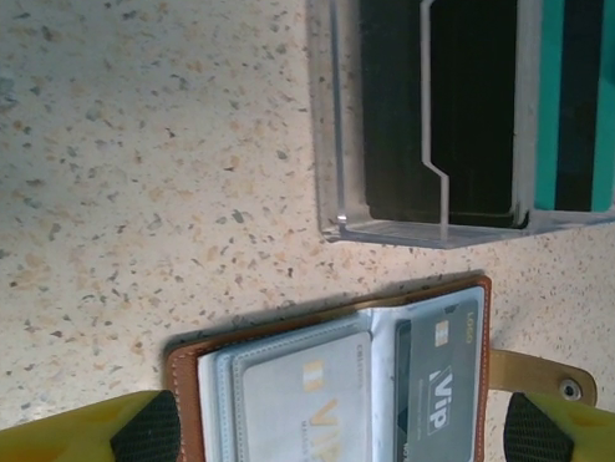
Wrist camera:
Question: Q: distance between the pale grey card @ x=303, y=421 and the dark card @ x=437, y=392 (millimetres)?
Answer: 72 millimetres

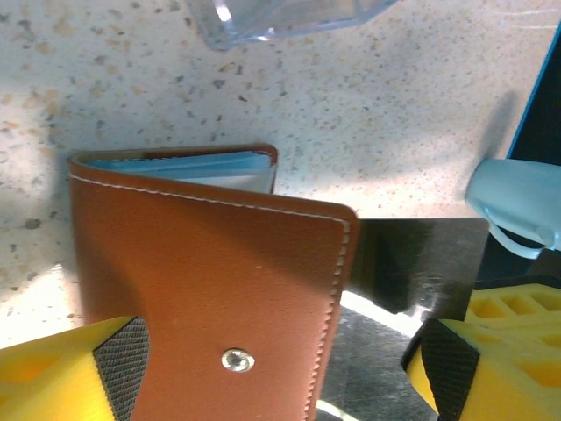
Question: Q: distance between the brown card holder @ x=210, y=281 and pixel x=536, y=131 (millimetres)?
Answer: 599 millimetres

